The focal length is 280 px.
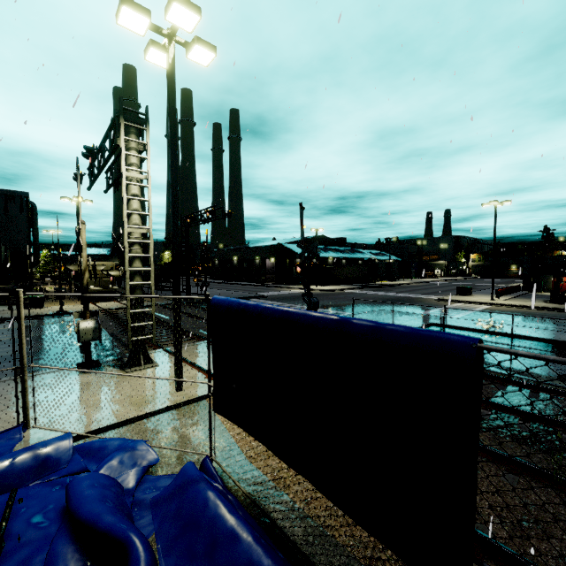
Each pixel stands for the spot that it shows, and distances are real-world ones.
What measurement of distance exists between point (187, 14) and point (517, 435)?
12.3 m

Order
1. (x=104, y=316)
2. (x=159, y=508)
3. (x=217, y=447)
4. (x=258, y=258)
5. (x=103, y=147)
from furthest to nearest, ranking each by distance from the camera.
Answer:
(x=258, y=258) > (x=104, y=316) > (x=103, y=147) > (x=217, y=447) > (x=159, y=508)

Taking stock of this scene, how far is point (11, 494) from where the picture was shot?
422 centimetres

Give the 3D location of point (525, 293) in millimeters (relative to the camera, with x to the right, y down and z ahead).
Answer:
(31846, 1334, 37125)

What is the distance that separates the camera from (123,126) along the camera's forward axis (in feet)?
30.0

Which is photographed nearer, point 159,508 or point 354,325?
point 354,325

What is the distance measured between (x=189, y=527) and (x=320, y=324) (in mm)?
3349

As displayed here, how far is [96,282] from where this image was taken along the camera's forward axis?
2911 centimetres

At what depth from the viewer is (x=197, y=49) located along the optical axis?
26.2 ft

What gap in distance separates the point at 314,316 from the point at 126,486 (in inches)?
172

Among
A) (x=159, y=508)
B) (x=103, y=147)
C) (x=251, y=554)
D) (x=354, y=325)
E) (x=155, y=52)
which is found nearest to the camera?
(x=354, y=325)

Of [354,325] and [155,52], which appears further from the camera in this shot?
[155,52]

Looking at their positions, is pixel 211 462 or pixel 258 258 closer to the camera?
pixel 211 462

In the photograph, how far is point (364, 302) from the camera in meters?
29.7

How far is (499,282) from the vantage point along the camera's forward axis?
64.4 meters

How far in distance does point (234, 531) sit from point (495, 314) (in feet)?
84.2

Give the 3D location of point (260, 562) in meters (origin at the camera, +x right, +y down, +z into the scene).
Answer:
(-0.26, 3.21, 3.24)

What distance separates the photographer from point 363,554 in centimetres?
360

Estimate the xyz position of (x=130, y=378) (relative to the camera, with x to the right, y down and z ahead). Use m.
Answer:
(-4.89, 3.07, 9.06)

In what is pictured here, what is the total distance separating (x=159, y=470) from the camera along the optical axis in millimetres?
5176

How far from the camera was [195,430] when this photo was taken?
646 centimetres

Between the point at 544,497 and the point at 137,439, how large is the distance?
7.39 meters

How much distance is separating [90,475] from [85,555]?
3.72 ft
